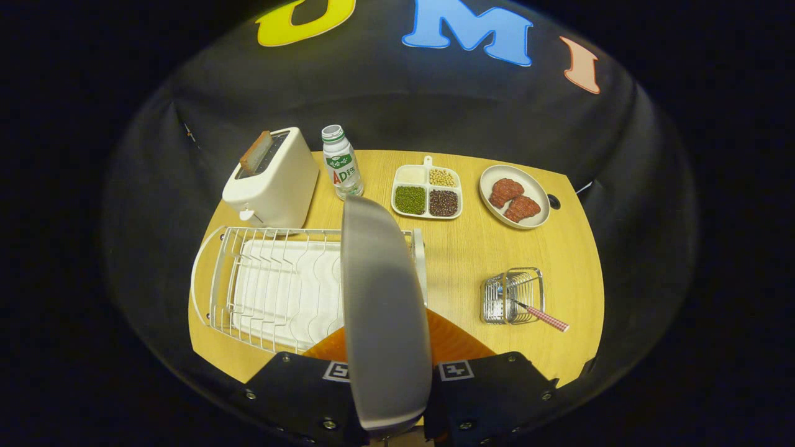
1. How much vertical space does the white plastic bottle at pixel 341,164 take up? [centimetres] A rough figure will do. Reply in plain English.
I'd say 20 centimeters.
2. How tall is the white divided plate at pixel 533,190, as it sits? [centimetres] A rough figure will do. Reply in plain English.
I'd say 3 centimeters.
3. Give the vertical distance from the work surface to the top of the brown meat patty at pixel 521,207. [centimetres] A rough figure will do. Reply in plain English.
Its top is 2 centimeters up.
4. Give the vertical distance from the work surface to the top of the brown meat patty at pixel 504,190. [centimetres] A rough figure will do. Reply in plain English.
It reaches 2 centimeters.
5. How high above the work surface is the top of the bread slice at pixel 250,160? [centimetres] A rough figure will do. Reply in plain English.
Its top is 20 centimeters up.
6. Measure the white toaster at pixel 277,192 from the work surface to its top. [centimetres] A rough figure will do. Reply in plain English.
It stands 18 centimeters high.
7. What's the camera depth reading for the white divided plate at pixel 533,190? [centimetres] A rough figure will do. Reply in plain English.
I'd say 48 centimeters.
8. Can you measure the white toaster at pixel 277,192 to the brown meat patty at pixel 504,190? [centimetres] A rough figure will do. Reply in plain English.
roughly 51 centimeters
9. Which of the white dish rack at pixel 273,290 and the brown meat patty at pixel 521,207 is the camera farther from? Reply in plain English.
It's the brown meat patty.
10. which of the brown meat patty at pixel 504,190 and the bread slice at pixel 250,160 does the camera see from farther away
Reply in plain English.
The brown meat patty is further.
